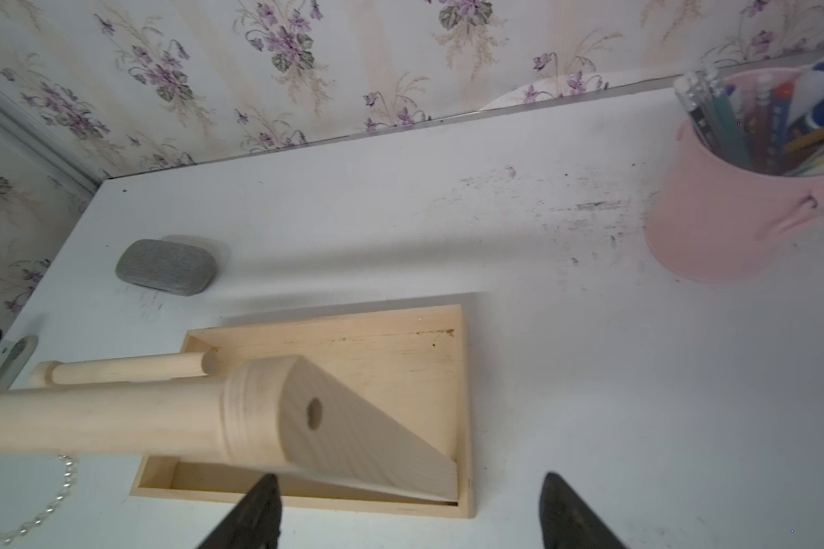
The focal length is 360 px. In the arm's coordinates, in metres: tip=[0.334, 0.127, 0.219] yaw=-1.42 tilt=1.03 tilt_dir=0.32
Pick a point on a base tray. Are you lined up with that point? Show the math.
Base tray: pixel (396, 354)
Spot straight below the gripper: (482, 513)
Offset right in the picture ≈ -0.068 m
Offset up in the picture ≈ 0.124 m
Picture right, in the arm's axes = (cos(yaw), sin(yaw)) = (cos(-1.42), sin(-1.42)) = (0.150, -0.989)
Picture up, in the arm's axes = (-sin(yaw), cos(yaw)) = (0.989, 0.150)
Move = offset right * picture right + offset up * picture up = -0.068 * (0.150, -0.989) + 0.124 * (0.989, 0.150) = (0.112, 0.086) m
Target = tip + move = (0.334, 0.127) + (0.112, 0.086) = (0.446, 0.213) m
Distance to move = sqrt(0.112^2 + 0.086^2) = 0.141 m
Lined up (within 0.02 m)? 0.141 >= 0.02, so no
